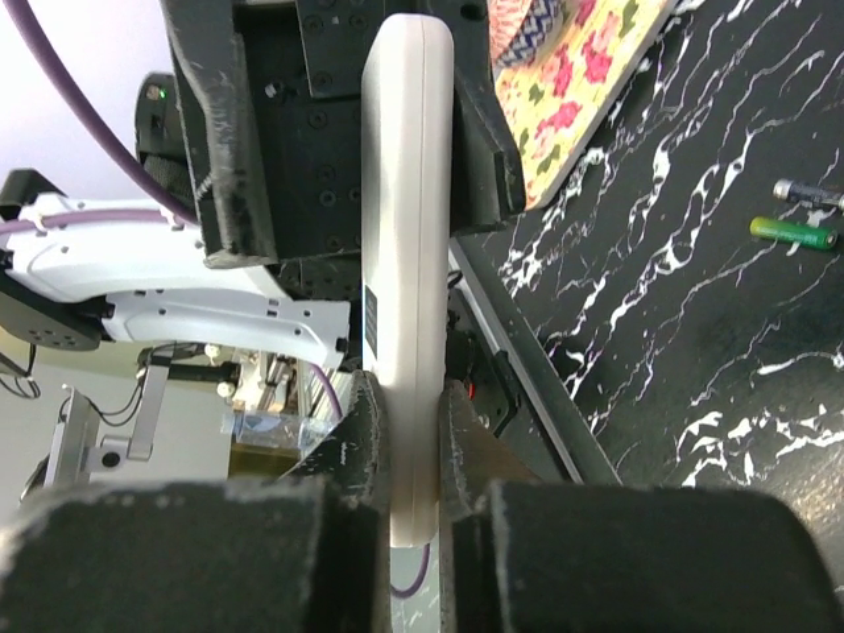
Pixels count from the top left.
For the fingers to line up with the green battery @ <762, 227>, the hand should shift 195 mm to the right.
For the fingers to line up with the screw @ <311, 25>, the hand should shift 34 mm to the left.
Along where the gripper points, the separation between its tips and the screw @ <311, 25> is 95 mm.
The camera is separated from the green battery @ <762, 227> by 294 mm.
